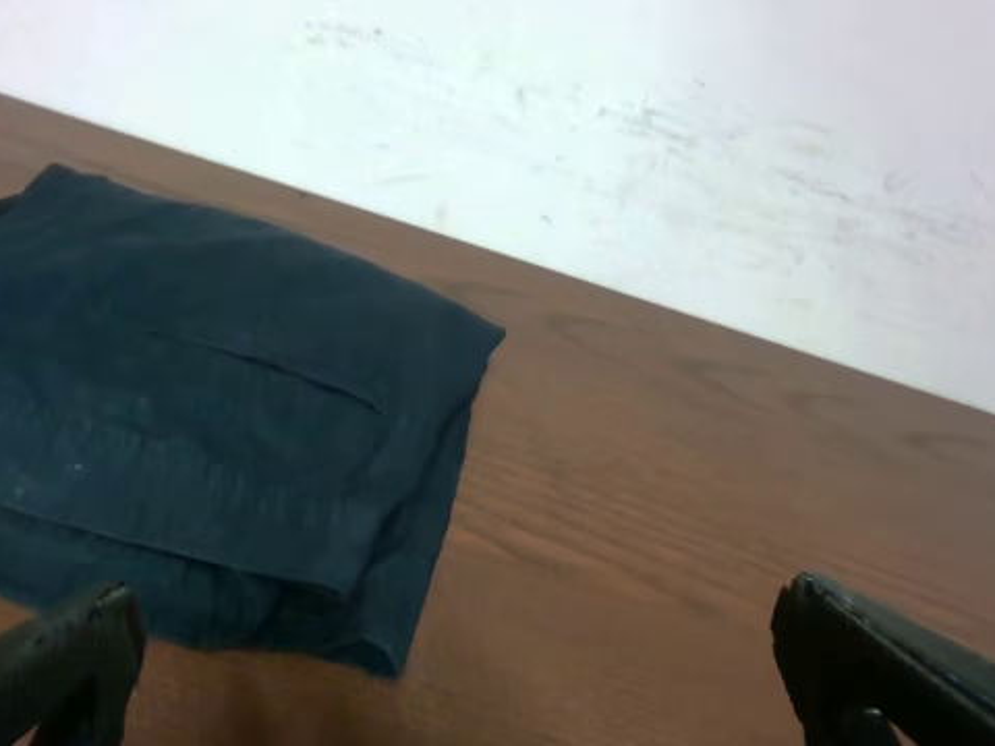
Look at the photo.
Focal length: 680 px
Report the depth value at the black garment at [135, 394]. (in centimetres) 27.1
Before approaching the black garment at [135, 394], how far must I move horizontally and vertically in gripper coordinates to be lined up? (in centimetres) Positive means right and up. [-13.1, -5.4]
